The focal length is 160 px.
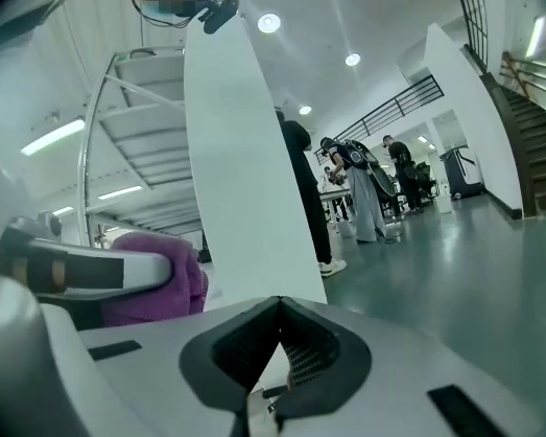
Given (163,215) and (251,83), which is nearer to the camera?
(251,83)

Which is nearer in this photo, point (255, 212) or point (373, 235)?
point (255, 212)

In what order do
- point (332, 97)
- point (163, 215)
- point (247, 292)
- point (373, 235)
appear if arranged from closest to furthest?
point (247, 292) → point (163, 215) → point (373, 235) → point (332, 97)

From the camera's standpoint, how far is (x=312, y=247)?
41.0 cm

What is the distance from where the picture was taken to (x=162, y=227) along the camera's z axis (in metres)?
1.208

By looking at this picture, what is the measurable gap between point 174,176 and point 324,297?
56.69 inches

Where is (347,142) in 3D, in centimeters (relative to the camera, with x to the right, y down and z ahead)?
(85.6, -89.2, 162.5)

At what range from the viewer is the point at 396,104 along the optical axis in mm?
3490

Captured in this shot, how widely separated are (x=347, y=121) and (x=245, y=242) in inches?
274.08

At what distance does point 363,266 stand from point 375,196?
917 millimetres

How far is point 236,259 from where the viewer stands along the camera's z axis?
1.115 feet

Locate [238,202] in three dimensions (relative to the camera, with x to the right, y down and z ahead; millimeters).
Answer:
(-79, -37, 356)

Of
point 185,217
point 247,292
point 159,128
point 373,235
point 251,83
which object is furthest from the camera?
point 373,235

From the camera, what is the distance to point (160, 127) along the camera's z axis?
666mm

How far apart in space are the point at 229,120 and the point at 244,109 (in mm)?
63

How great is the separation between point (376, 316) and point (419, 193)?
3.046 meters

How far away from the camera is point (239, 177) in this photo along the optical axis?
363 mm

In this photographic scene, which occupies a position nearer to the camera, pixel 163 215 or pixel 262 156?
pixel 262 156

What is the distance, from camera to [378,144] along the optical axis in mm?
4452

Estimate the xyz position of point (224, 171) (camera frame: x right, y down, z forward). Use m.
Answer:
(-0.112, -0.107, 0.352)

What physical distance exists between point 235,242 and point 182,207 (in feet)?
2.213

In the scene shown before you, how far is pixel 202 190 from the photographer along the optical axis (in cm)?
33.1

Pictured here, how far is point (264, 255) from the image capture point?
36.2 cm
